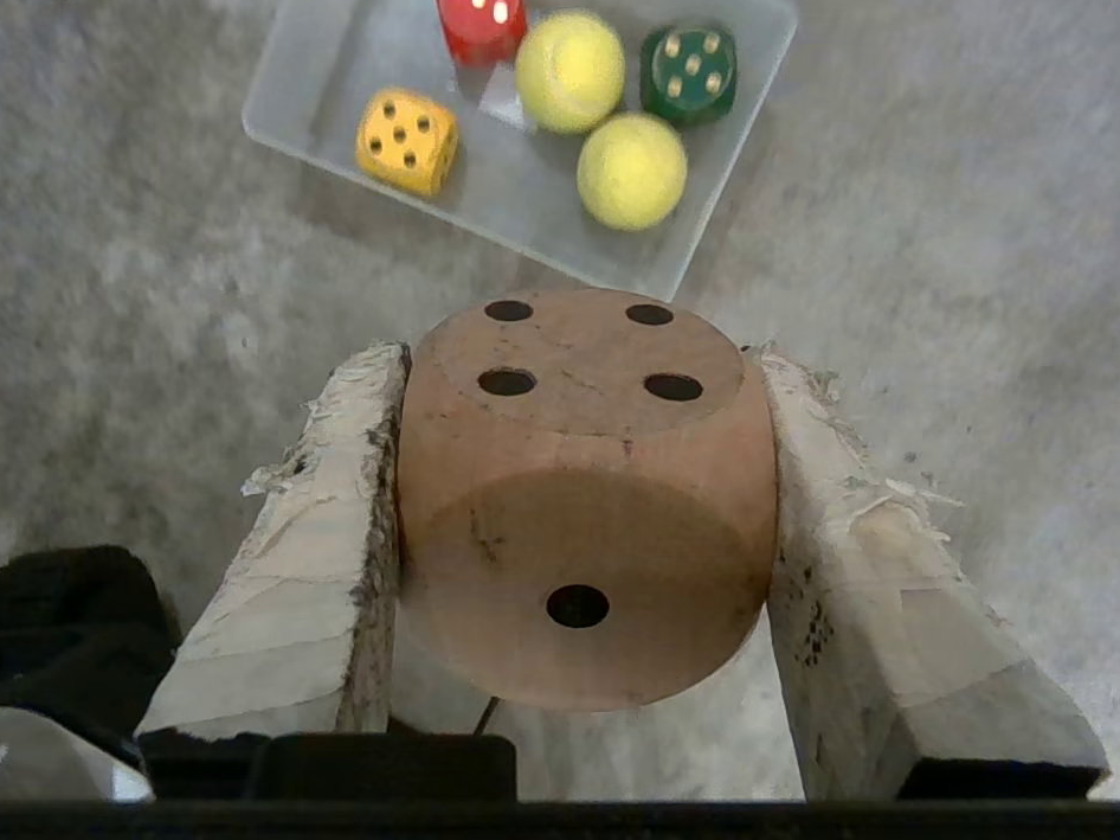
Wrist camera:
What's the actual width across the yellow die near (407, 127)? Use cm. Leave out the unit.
5.7
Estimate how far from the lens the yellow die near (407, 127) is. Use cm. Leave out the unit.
43.9
